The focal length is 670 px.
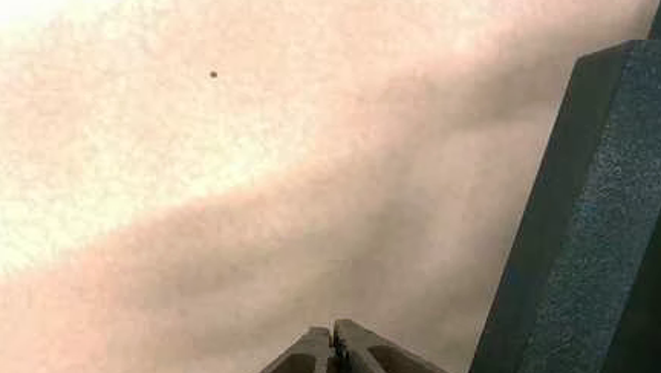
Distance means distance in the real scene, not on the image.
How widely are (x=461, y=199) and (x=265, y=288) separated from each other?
0.203ft

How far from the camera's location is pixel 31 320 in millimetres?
187

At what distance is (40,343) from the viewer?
0.617 feet

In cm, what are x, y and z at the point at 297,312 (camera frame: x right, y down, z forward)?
(-1.0, 3.7, 19.2)

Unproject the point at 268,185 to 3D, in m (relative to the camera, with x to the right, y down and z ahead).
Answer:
(-0.018, 0.000, 0.189)

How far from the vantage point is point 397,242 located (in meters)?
0.193

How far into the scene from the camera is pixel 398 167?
7.52 inches

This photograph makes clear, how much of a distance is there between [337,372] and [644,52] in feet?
0.247

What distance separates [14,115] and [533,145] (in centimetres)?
14.7

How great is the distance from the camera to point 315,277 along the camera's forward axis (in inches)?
7.55

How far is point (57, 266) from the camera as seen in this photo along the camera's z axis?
7.35 inches

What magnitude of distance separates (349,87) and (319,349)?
0.090 meters

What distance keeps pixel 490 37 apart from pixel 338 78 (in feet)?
0.142

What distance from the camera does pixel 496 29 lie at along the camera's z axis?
7.48 inches

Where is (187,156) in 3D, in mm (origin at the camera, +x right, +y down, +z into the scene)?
(-41, -8, 187)

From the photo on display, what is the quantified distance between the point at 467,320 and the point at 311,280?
0.156ft

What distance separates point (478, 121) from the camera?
0.628 ft

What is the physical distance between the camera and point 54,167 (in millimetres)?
185
